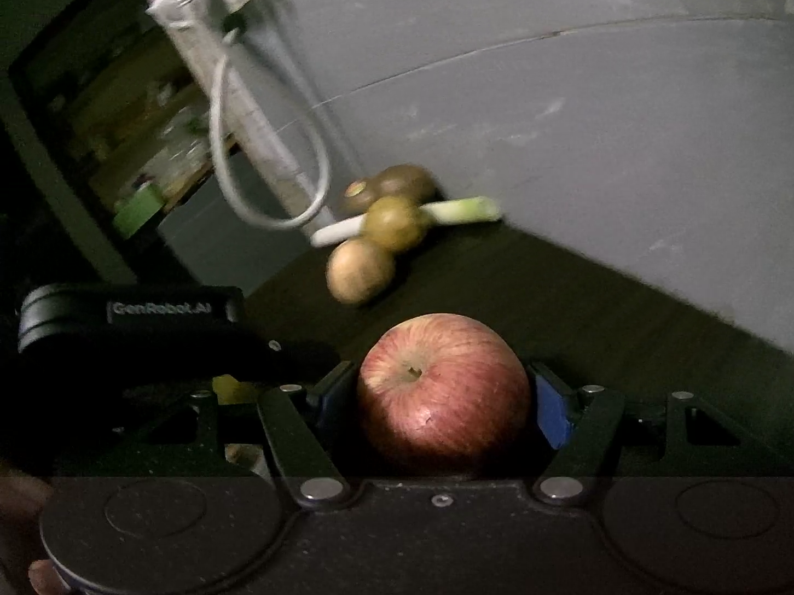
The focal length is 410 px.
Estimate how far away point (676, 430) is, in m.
0.070
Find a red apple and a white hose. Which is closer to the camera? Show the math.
Red apple: pixel (442, 385), depth ≈ 11.6 cm
White hose: pixel (253, 217), depth ≈ 58.8 cm
Compare the depths: 11.6 < 58.8
Answer: red apple
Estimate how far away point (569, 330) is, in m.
0.222
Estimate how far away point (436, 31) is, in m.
0.230
